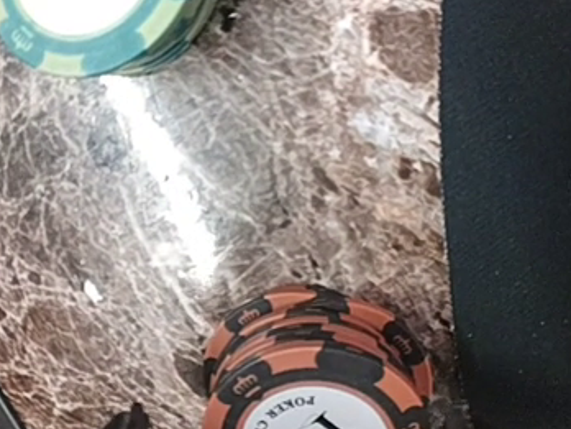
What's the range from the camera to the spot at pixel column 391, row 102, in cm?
10.8 centimetres
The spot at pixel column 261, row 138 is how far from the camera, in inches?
4.4 inches
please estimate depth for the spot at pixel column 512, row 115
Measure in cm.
10.4 centimetres
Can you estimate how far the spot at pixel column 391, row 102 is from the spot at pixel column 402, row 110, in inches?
0.1 inches
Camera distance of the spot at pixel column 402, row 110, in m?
0.108 metres
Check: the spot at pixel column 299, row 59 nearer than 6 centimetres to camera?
no
